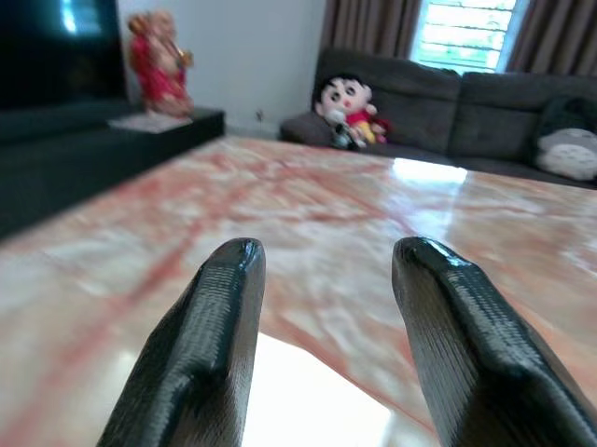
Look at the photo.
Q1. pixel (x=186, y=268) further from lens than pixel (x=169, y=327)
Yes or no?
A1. yes

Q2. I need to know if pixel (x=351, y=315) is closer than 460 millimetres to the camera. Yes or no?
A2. yes

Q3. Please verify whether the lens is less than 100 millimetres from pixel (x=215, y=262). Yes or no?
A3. yes

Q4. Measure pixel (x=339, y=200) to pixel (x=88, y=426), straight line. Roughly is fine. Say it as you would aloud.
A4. three hundred sixty-one millimetres

